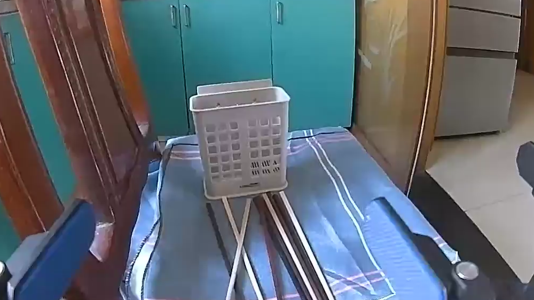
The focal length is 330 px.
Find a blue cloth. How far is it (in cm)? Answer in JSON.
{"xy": [355, 216], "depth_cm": 42.2}
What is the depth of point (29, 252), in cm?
7.4
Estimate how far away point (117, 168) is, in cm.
37.6
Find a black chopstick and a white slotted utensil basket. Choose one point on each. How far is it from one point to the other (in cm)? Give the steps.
Black chopstick: at (237, 289), depth ≈ 33.5 cm
White slotted utensil basket: at (240, 120), depth ≈ 47.4 cm
Offset in the image plane ≈ 18.9 cm
Depth offset = 47.4 - 33.5 = 13.9 cm
Straight-line distance = √(offset in the image plane² + depth offset²) = √(18.9² + 13.9²) = 23.5 cm
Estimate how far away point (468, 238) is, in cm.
85.1
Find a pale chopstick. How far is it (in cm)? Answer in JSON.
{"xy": [225, 202], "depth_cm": 49.9}
